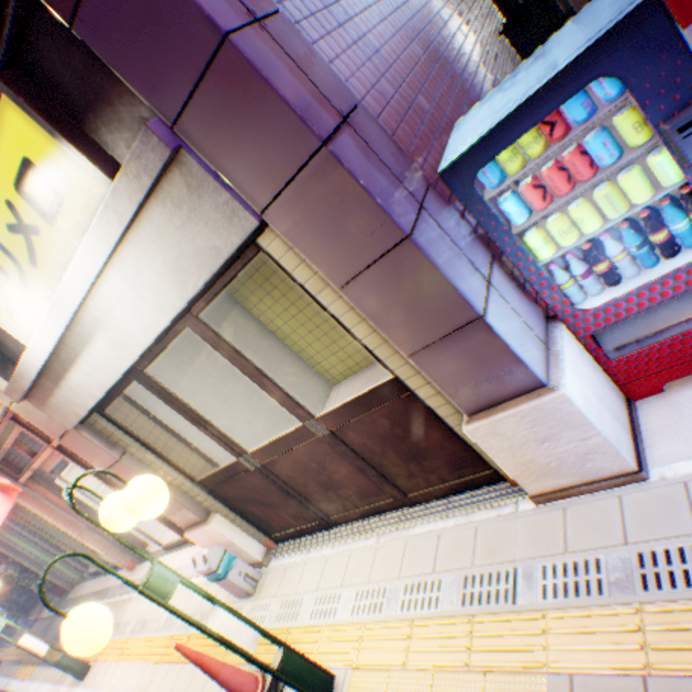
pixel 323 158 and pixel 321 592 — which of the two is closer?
pixel 323 158

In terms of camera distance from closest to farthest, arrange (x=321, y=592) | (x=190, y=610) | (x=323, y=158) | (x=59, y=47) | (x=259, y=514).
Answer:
1. (x=323, y=158)
2. (x=59, y=47)
3. (x=321, y=592)
4. (x=259, y=514)
5. (x=190, y=610)

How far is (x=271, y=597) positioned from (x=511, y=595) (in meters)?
2.79

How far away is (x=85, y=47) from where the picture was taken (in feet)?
7.99

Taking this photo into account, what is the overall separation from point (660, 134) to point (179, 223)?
95.6 inches

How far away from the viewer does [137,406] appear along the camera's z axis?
206 inches

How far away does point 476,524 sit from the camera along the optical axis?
365cm

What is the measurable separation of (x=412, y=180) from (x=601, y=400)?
5.75 ft

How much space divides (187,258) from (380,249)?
1.17 metres

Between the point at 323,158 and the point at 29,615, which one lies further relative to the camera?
the point at 29,615

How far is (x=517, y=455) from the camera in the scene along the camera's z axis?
10.3 ft

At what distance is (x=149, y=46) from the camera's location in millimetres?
2193

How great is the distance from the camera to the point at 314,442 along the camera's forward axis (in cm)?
407

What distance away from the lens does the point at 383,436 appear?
3.76 meters

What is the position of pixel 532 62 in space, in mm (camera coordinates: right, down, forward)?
(1044, -1600, 2957)

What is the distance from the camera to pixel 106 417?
15.5 ft

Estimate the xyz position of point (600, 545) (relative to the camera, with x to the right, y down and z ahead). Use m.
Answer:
(1.47, 1.17, 2.88)

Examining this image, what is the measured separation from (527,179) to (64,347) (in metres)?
3.56

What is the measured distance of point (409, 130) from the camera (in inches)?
134

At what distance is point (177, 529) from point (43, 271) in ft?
17.3

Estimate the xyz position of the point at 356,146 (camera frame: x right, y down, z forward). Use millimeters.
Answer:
(41, -979, 2471)

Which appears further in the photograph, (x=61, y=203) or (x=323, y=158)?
(x=61, y=203)

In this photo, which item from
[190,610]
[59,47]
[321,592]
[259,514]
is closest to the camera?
[59,47]
